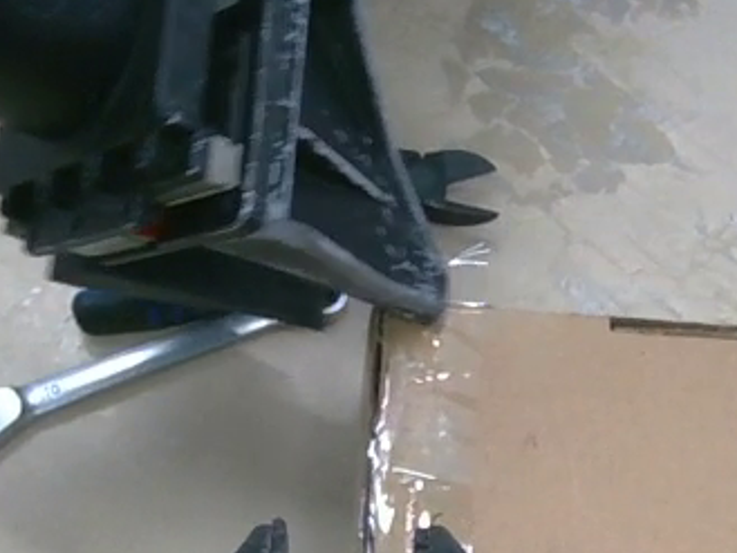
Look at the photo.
> how far is it point x=516, y=113 to point x=5, y=366
A) 21 centimeters B) 14 centimeters
A
> how far is it point x=101, y=334 to point x=639, y=419
A) 17 centimeters B) 8 centimeters
A
> how far is it point x=605, y=260 to point x=724, y=7
A) 15 centimeters B) 10 centimeters
A
> Along the viewing direction, how far away is point x=639, y=419?
A) 25 centimeters B) 44 centimeters C) 14 centimeters D) 8 centimeters
A
> What is the depth value of point x=724, y=7?
A) 43 centimeters B) 74 centimeters
A
> farther from camera: point x=75, y=30 or point x=516, y=113?
A) point x=516, y=113 B) point x=75, y=30
A
